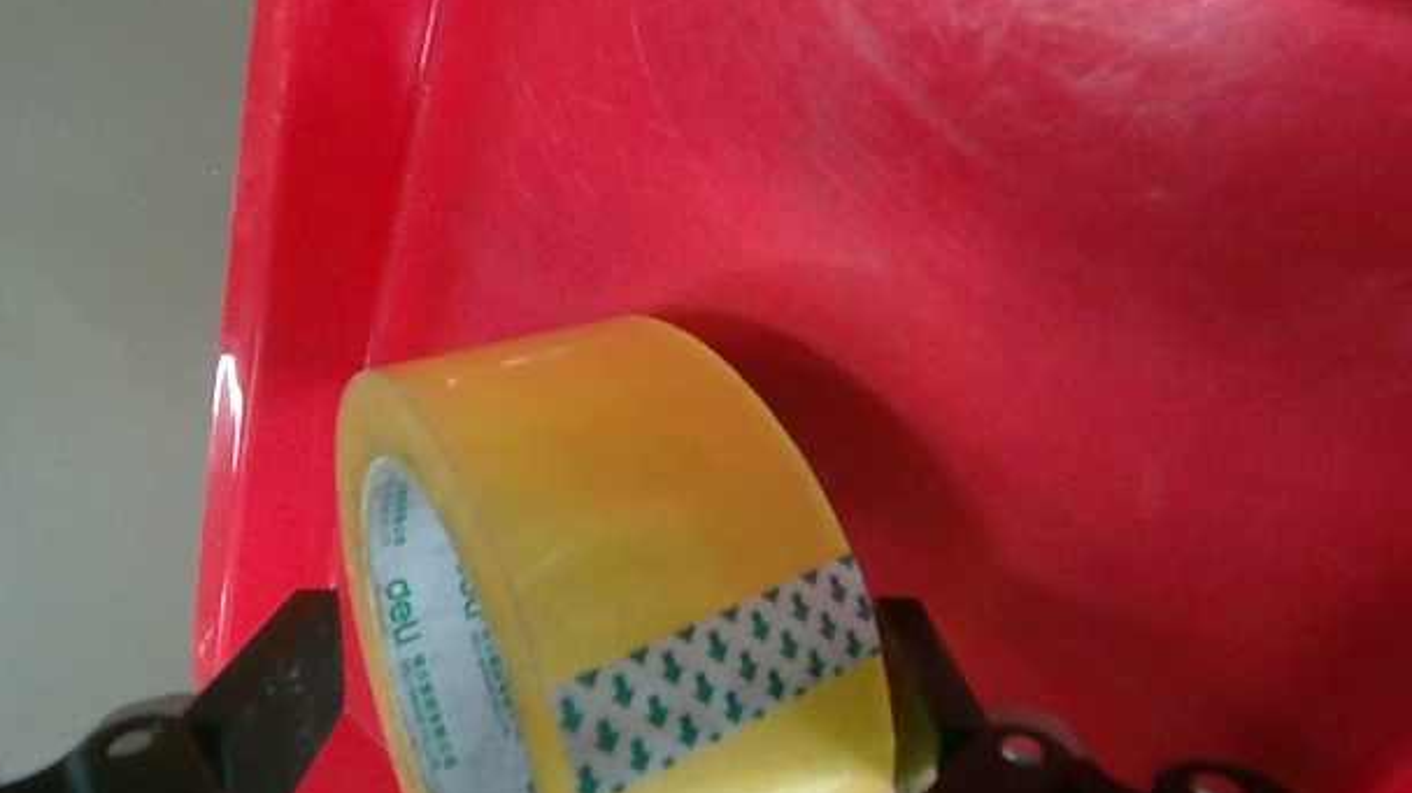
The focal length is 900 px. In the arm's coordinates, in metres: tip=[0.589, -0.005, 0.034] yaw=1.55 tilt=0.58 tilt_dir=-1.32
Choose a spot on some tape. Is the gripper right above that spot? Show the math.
Tape: pixel (617, 633)
Going straight down, the gripper lands at: (706, 532)
Error right in the image ≈ 0.025 m, after correcting for the viewing angle (in raw pixels, the point is left of the landing spot)
Error up in the image ≈ 0.028 m, after correcting for the viewing angle (in raw pixels, the point is below the landing spot)
Image right, in the arm's axes = (cos(yaw), sin(yaw)) = (cos(1.55), sin(1.55)) = (0.021, 1.000)
Image up, in the arm's axes = (-sin(yaw), cos(yaw)) = (-1.000, 0.021)
Move = error right × image right + error up × image up = 0.025 × (0.021, 1.000) + 0.028 × (-1.000, 0.021) = (-0.027, 0.026) m
Target = tip + move = (0.589, -0.005) + (-0.027, 0.026) = (0.562, 0.021) m
Length of the move = √((-0.027)² + 0.026²) = 0.037 m
Lined up (within 0.02 m)? 0.037 ≥ 0.02, so no
